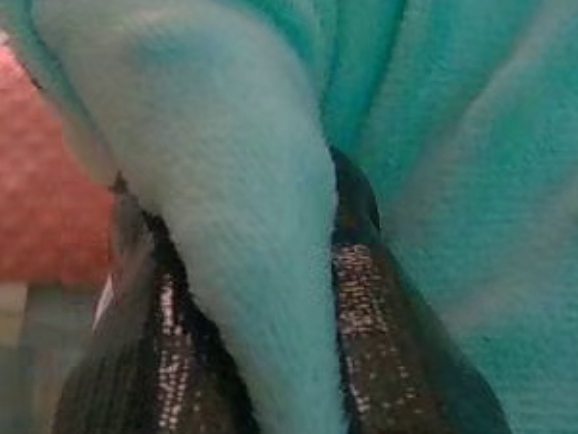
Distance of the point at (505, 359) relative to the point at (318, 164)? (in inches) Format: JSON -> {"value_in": 1.5}
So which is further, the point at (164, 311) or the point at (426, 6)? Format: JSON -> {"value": "point at (426, 6)"}
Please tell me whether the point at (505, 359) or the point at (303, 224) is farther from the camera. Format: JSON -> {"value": "point at (505, 359)"}
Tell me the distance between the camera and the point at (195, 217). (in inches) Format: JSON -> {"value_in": 2.5}
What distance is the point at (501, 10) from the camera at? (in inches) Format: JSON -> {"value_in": 4.6}
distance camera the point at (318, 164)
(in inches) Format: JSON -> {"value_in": 2.8}
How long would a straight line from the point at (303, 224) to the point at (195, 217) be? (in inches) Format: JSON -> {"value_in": 0.3}
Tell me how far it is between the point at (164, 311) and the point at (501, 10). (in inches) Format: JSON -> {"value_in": 3.0}
